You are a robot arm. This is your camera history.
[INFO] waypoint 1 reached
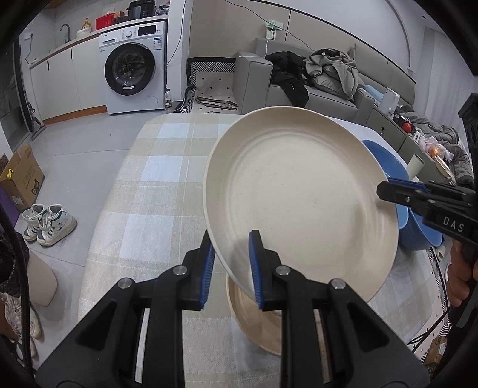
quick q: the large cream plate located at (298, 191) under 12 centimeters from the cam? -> no
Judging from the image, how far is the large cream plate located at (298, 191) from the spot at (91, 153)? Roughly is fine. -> Approximately 178 centimeters.
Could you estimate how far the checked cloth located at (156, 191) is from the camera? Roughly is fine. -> That's 37 centimeters.
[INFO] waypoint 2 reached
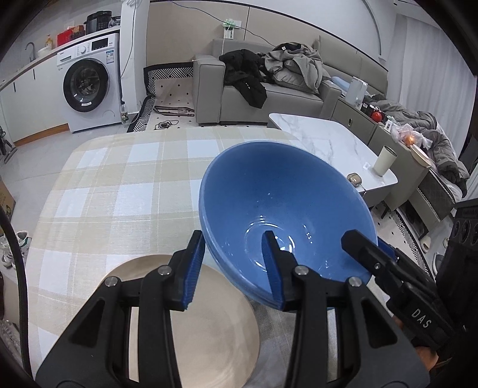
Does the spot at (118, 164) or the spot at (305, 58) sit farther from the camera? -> The spot at (305, 58) lies farther out.
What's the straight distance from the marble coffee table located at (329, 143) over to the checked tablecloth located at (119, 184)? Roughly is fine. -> I get 109 centimeters.
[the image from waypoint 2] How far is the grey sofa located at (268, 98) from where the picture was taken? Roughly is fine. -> The camera is 174 centimeters from the grey sofa located at (268, 98).
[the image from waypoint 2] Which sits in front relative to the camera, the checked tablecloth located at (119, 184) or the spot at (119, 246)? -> The spot at (119, 246) is in front.
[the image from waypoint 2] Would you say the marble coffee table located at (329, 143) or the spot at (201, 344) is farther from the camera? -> The marble coffee table located at (329, 143) sits farther back.
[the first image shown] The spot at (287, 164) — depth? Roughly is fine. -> Looks like 20 centimeters.
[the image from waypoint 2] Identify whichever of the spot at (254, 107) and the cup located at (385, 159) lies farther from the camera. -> The spot at (254, 107).
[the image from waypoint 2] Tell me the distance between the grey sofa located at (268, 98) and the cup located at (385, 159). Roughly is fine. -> About 133 centimeters apart.
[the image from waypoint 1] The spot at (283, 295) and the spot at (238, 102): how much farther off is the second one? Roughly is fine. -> 190 centimeters more distance.
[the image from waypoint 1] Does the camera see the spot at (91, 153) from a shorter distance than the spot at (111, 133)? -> yes
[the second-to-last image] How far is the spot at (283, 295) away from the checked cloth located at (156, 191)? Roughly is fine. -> Somewhere around 36 centimeters.
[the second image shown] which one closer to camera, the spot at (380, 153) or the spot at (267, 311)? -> It looks like the spot at (267, 311) is nearer.
